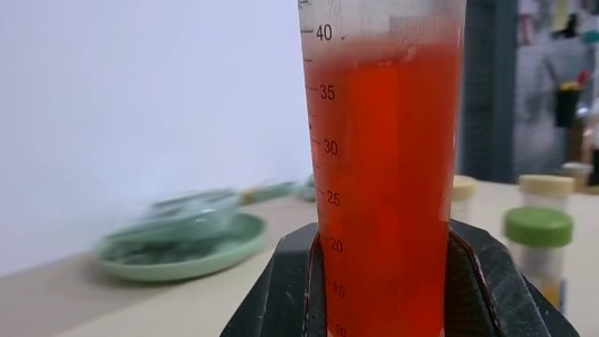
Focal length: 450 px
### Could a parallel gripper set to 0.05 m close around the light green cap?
yes

